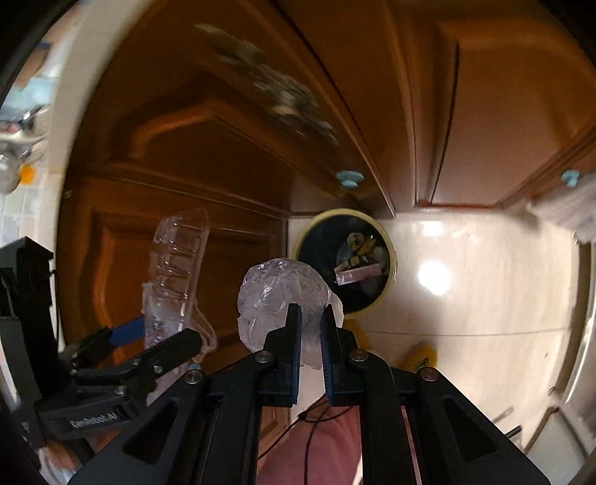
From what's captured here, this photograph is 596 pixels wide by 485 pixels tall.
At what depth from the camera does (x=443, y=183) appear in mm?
339

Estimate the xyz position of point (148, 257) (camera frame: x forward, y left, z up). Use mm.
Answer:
(353, 289, -4)

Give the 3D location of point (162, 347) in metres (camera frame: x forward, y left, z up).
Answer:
(0.110, 0.086, -0.055)

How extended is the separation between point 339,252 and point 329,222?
141 mm

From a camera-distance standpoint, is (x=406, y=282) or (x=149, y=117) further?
(x=406, y=282)

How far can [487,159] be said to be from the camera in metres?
0.215

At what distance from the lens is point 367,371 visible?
72mm

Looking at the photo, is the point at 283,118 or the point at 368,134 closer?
the point at 283,118

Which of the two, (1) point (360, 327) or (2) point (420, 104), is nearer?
(2) point (420, 104)

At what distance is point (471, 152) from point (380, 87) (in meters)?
0.166

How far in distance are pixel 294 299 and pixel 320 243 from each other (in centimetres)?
47.3

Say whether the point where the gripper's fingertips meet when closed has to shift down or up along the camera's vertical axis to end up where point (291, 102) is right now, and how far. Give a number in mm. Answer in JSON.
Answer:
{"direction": "up", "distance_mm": 151}

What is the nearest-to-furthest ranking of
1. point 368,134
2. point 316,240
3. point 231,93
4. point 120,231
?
point 231,93, point 368,134, point 120,231, point 316,240

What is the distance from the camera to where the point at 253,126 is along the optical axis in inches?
7.18

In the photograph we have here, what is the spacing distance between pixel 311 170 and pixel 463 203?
38.7 centimetres

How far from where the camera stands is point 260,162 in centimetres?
27.7

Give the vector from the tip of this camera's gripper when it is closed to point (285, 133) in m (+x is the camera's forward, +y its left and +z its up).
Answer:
(0.071, 0.021, 0.152)

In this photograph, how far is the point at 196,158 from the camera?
248mm

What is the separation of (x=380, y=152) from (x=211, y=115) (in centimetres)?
19.0

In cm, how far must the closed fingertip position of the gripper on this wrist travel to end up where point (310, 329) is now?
0.6

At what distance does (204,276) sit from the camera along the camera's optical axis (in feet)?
1.576

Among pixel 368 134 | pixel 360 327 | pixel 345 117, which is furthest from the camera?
pixel 360 327

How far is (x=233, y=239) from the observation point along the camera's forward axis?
22.09 inches

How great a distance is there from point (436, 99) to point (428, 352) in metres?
0.684

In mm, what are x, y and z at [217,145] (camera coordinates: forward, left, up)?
(218, 97, 118)

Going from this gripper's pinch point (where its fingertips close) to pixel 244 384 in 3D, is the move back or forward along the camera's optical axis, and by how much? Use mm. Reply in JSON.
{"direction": "back", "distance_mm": 63}

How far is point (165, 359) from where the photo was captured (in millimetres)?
105
